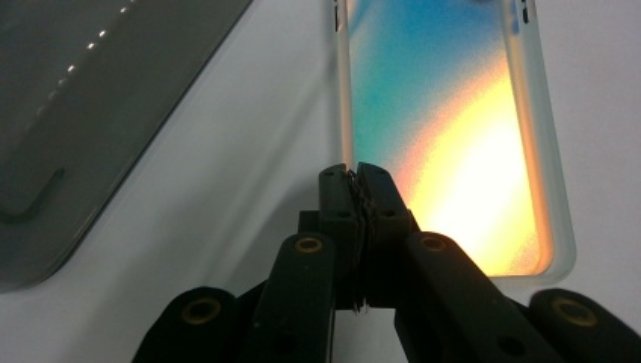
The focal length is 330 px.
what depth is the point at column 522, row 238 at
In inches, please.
I'd say 4 inches.
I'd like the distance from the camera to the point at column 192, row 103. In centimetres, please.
Maybe 12 centimetres.
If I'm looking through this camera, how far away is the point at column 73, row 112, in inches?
Maybe 5 inches.
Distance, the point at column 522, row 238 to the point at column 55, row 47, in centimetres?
That's roughly 18 centimetres.
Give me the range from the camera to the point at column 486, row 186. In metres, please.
Somewhere near 0.12 metres.
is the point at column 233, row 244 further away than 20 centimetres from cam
No.
